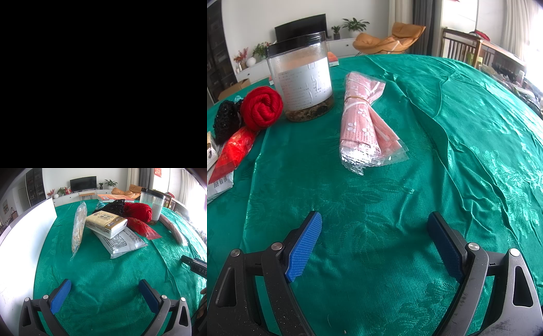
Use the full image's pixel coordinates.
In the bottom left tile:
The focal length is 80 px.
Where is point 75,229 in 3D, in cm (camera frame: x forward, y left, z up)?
(11.5, 4.6, 4.3)

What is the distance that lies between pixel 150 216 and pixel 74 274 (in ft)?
0.735

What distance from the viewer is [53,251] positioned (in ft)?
0.497

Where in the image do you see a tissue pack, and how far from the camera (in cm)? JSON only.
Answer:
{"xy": [106, 222], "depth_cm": 13.2}

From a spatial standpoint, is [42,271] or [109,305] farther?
[42,271]

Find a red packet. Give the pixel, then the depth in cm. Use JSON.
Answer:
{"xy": [142, 227], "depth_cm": 13.6}

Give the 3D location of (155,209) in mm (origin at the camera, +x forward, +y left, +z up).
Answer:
(174, -155, 146)

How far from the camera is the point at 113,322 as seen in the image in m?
0.078

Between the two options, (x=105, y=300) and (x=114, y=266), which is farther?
(x=114, y=266)

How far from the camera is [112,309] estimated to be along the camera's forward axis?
0.295 ft

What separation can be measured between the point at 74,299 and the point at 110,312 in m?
0.053

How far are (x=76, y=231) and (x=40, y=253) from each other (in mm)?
121

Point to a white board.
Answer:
(25, 245)

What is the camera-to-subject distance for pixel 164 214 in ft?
1.064

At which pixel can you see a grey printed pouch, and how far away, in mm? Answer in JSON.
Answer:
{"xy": [123, 244], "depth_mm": 136}

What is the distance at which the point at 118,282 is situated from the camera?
4.42 inches

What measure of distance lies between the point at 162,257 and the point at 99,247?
0.445 ft

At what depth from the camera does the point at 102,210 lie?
17.9cm

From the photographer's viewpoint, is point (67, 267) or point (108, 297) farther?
point (67, 267)

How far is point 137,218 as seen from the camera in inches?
7.13

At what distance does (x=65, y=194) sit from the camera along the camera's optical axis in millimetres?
1776
